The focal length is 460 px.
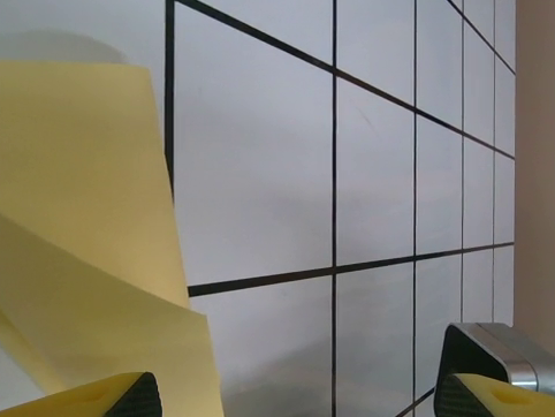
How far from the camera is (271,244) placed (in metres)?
0.19

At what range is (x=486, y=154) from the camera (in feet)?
1.44

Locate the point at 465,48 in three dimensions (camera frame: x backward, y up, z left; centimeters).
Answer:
(-39.2, 13.8, -16.3)

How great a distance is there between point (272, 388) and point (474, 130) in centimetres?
32.3

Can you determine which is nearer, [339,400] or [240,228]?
[240,228]

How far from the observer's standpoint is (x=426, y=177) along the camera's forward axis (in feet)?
1.05

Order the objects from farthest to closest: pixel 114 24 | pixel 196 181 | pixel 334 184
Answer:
1. pixel 334 184
2. pixel 196 181
3. pixel 114 24

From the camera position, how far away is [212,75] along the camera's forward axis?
16.8 centimetres

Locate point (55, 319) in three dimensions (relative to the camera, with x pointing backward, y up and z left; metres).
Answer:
(-0.121, -0.030, 0.059)

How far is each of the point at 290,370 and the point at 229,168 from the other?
0.09m

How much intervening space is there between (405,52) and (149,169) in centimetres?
21.5

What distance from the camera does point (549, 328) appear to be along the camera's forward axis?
1.852 feet

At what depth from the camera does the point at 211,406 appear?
0.473ft

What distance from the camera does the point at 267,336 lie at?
0.19 meters

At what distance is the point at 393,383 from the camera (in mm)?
277

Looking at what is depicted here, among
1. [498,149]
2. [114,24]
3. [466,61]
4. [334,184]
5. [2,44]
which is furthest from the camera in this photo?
[498,149]

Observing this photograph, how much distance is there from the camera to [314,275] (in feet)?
0.70

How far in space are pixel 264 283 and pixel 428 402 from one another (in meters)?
0.21

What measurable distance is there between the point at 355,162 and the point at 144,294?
5.66 inches

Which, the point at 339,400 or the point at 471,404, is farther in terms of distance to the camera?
the point at 339,400

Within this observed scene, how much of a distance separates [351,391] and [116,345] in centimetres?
15.0

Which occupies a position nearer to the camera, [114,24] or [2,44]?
[2,44]

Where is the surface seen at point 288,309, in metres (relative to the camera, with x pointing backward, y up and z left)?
(-0.199, -0.045, -0.005)
